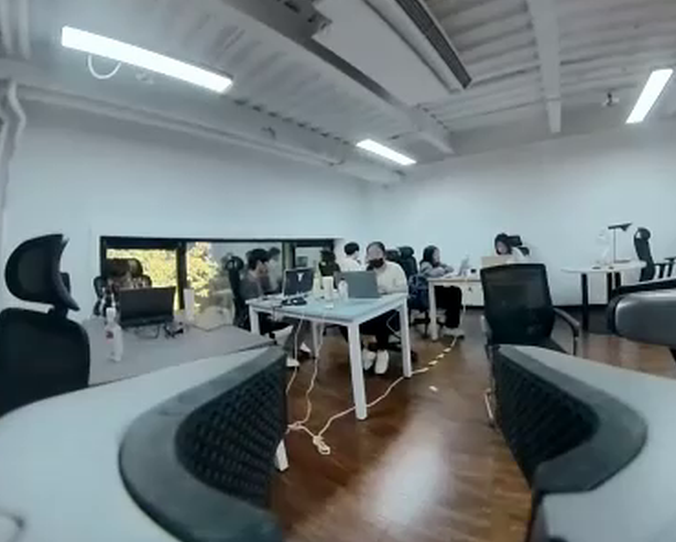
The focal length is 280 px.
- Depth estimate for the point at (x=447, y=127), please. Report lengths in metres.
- approximately 3.480 m
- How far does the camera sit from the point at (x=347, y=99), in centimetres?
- approximately 275.7 cm
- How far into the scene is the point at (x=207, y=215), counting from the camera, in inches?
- approximately 119.8 in
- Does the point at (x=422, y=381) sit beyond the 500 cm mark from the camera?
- no
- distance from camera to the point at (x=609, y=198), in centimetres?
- approximately 245.4 cm
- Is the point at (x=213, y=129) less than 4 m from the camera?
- yes
